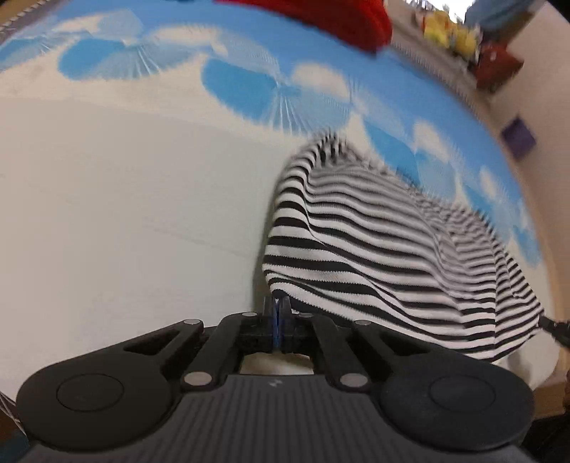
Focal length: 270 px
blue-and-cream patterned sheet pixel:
(124, 199)
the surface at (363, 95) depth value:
19.7 inches
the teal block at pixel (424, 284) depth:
not in view
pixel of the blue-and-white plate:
not in the image
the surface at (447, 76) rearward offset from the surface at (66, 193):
33.3 inches
